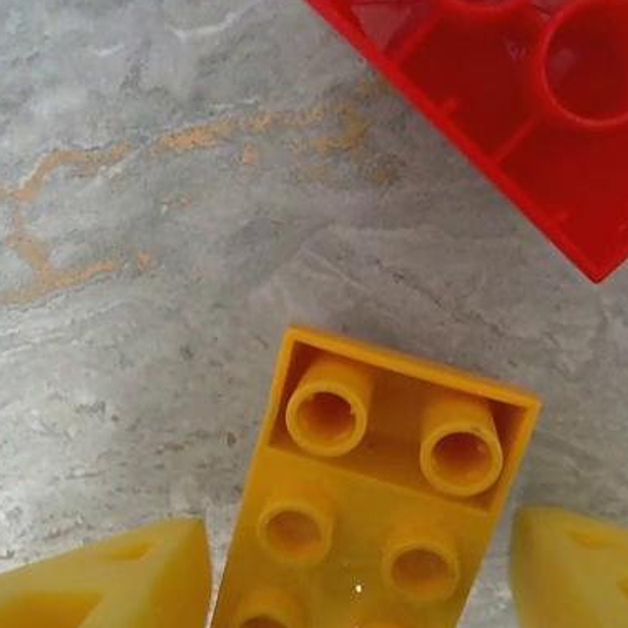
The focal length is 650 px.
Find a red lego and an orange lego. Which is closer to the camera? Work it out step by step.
Red lego: at (603, 49), depth ≈ 6.6 cm
Orange lego: at (389, 454), depth ≈ 8.6 cm
Depths: 6.6 < 8.6
Closer to the camera: red lego
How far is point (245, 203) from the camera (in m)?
0.093
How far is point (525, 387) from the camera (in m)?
0.095
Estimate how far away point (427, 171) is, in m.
0.089
